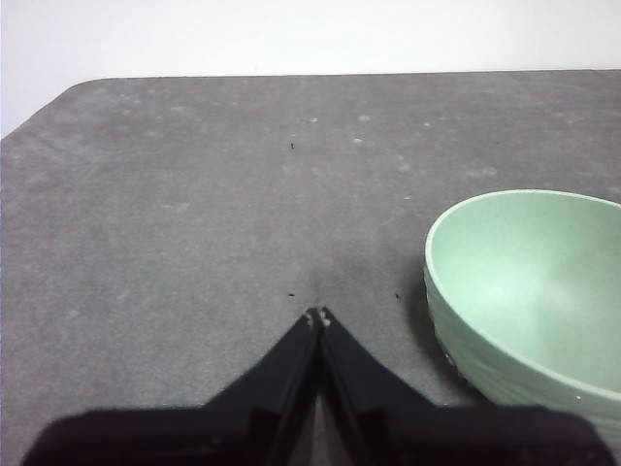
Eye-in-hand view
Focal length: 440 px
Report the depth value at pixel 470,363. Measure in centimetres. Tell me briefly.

Somewhere near 20.1cm.

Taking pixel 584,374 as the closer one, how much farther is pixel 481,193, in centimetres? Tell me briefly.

17.6cm.

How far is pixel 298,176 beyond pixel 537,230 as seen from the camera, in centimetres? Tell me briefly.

17.1cm behind.

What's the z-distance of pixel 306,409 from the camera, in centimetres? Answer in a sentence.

Its depth is about 10.5cm.

